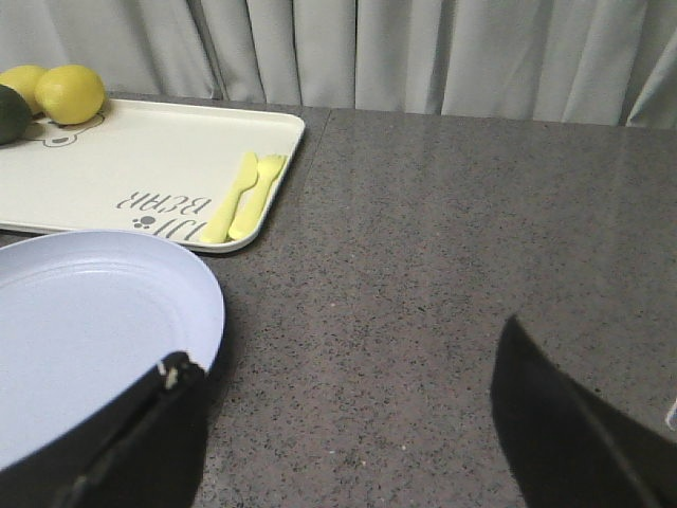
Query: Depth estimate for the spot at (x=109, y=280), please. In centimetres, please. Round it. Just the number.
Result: 40
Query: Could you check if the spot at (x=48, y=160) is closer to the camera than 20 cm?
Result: Nope
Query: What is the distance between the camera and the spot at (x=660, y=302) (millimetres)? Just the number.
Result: 403
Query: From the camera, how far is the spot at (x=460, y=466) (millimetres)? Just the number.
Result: 296
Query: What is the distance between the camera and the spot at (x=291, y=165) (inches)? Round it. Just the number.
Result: 22
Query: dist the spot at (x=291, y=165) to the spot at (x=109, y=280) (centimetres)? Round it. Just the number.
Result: 23
